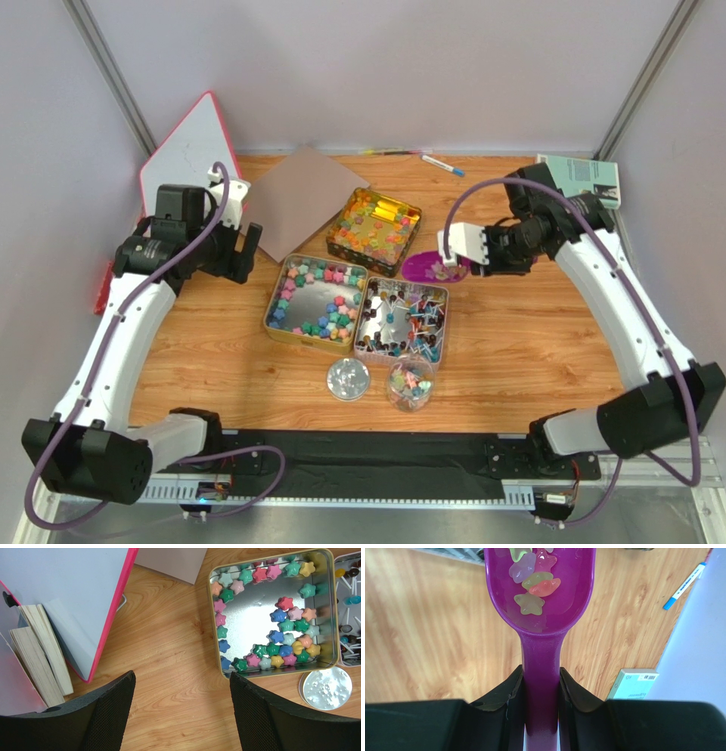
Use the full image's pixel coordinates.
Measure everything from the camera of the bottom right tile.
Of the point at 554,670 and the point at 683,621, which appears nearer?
the point at 554,670

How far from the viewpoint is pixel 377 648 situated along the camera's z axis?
28.4cm

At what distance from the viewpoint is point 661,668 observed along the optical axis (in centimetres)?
55.9

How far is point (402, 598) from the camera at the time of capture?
263 millimetres

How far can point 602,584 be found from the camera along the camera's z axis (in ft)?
1.186

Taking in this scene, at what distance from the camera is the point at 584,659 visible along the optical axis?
0.442m

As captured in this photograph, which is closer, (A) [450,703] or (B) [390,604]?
(A) [450,703]

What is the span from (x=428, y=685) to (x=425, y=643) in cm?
9.0

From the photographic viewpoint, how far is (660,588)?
0.413 m

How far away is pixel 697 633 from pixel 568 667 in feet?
1.159

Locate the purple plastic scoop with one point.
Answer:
[577,586]

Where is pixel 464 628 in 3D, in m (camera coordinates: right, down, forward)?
(-0.135, -0.035, 0.314)

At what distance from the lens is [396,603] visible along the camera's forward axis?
0.264 meters

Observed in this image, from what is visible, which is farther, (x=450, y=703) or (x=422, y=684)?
(x=422, y=684)

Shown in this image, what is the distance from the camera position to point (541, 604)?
9.4 cm

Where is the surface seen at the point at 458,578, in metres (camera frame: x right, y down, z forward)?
(-0.128, -0.107, 0.274)

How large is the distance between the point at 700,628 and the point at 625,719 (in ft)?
1.905

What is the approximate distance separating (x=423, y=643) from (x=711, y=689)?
64.8 centimetres
